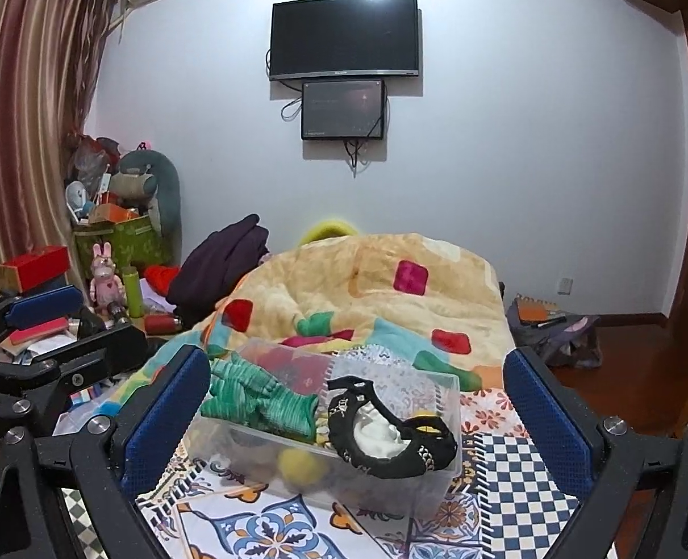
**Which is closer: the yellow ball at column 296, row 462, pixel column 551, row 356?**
yellow ball at column 296, row 462

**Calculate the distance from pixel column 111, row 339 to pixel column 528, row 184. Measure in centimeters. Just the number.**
180.1

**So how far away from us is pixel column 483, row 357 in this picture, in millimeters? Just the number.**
646

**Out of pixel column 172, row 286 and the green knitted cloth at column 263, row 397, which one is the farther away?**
pixel column 172, row 286

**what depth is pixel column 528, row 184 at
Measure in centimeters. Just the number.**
152.8

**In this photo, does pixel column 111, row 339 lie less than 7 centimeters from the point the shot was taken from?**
No.

